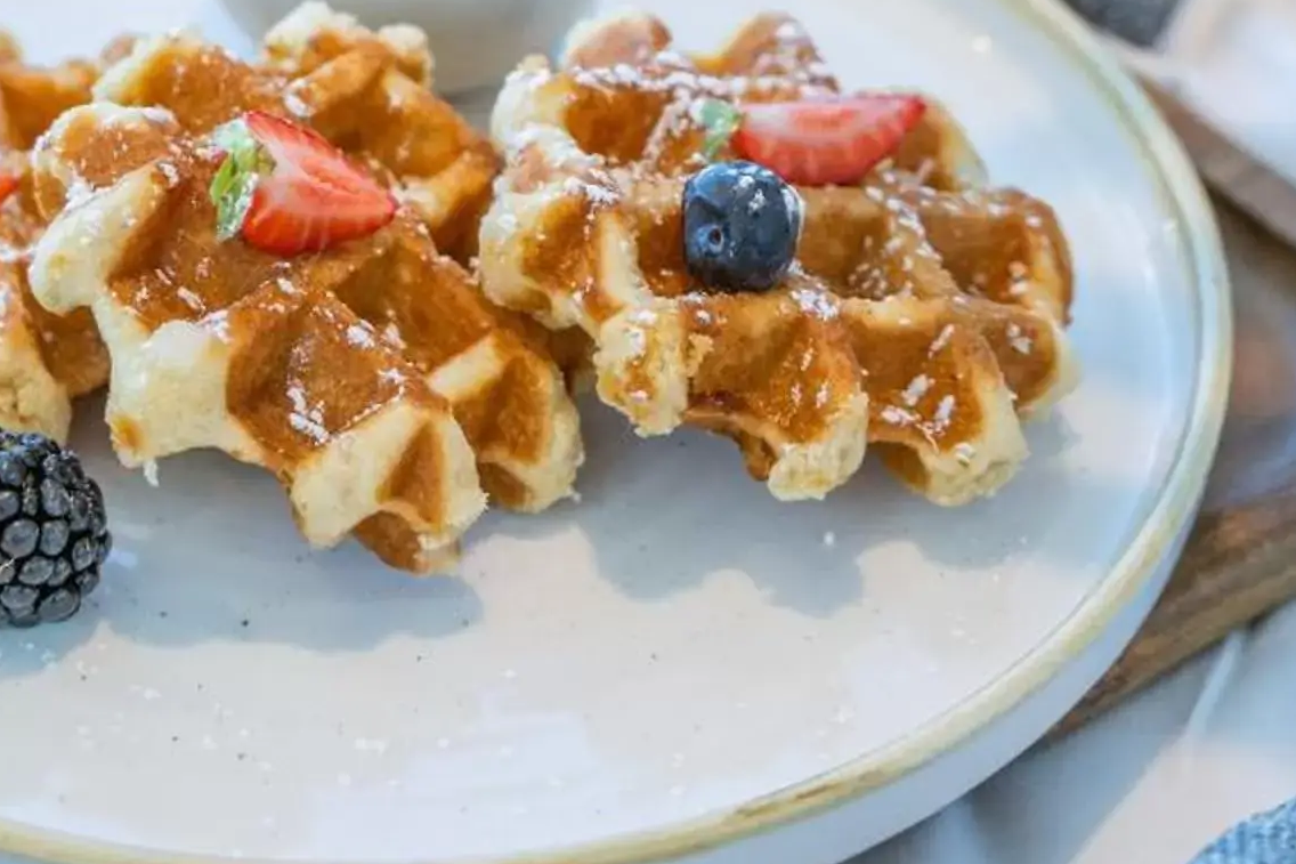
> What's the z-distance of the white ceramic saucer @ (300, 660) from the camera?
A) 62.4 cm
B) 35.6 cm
A) 62.4 cm
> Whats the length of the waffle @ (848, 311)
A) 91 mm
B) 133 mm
A) 91 mm
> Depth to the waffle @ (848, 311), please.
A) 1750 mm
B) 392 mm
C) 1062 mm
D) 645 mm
D) 645 mm
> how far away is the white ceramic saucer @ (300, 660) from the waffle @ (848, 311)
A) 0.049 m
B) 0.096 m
B) 0.096 m
